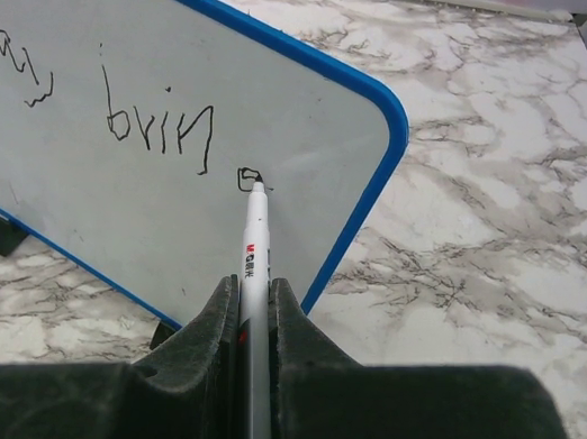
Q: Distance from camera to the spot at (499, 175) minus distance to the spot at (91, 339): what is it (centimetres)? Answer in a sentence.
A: The distance from the camera to the spot at (499, 175) exceeds that to the spot at (91, 339) by 13.9 centimetres.
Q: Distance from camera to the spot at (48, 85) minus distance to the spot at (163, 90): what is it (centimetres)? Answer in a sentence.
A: The distance from the camera to the spot at (48, 85) exceeds that to the spot at (163, 90) by 2.9 centimetres.
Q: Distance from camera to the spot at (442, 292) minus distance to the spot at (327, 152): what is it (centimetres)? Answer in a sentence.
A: The distance from the camera to the spot at (442, 292) exceeds that to the spot at (327, 152) by 19.2 centimetres.
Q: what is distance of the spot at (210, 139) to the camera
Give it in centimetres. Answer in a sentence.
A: Relative to the camera, the spot at (210, 139) sits at a depth of 19.2 centimetres.
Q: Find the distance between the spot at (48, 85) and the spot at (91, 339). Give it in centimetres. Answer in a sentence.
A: A string stretched from the spot at (48, 85) to the spot at (91, 339) would measure 17.2 centimetres.
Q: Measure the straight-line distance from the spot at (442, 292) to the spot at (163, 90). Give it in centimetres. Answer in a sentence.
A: The estimated distance from the spot at (163, 90) to the spot at (442, 292) is 27.4 centimetres.
